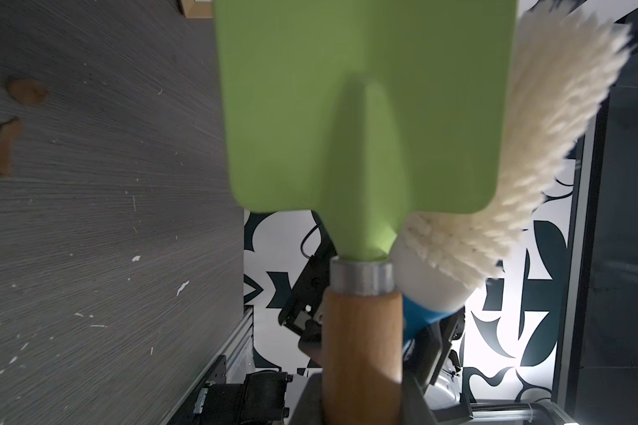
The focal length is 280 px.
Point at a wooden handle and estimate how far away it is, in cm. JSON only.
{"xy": [361, 362], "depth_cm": 6.6}
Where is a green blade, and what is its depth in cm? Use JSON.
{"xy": [363, 79], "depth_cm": 6.2}
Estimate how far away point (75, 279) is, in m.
0.237
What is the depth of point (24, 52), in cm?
19.0
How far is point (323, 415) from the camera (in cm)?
7.3
